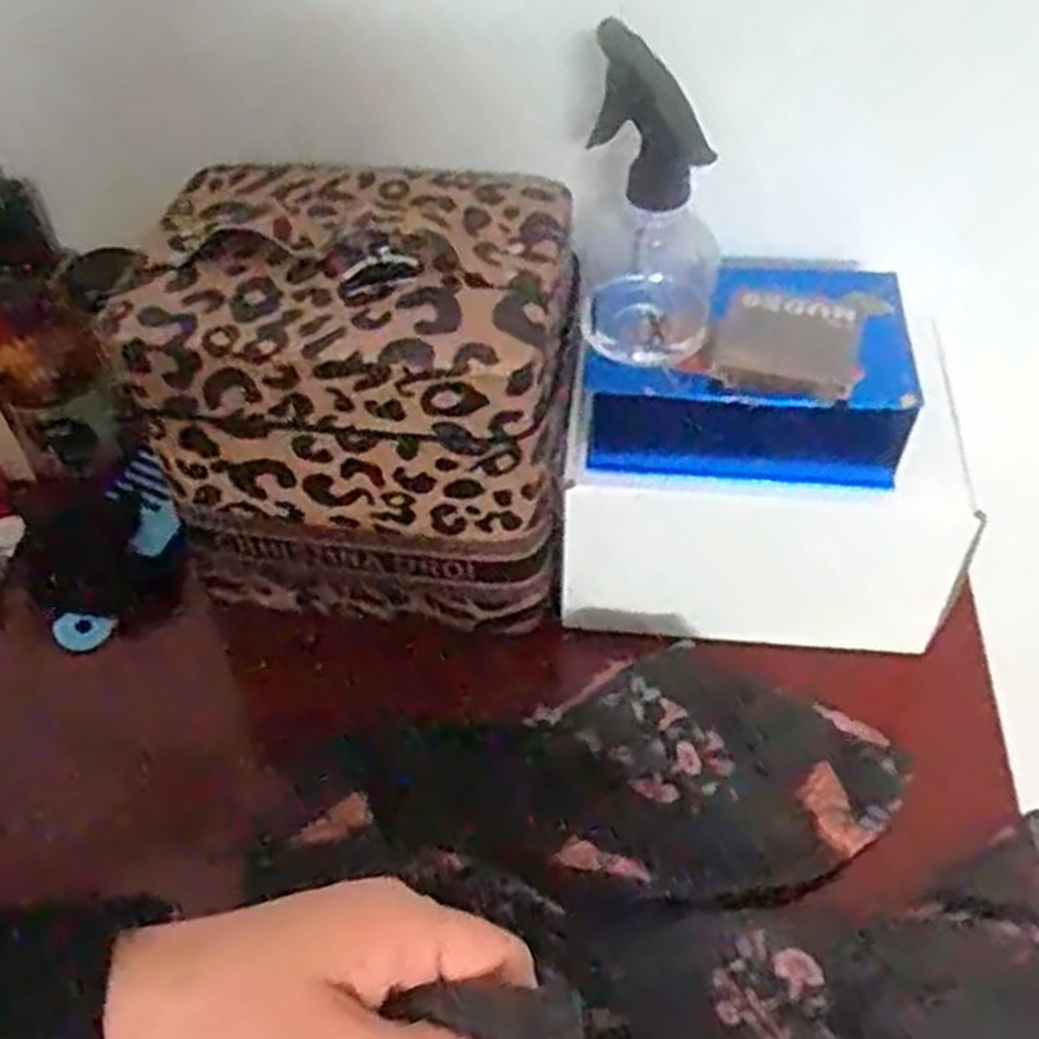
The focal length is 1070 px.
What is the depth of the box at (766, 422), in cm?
60.1
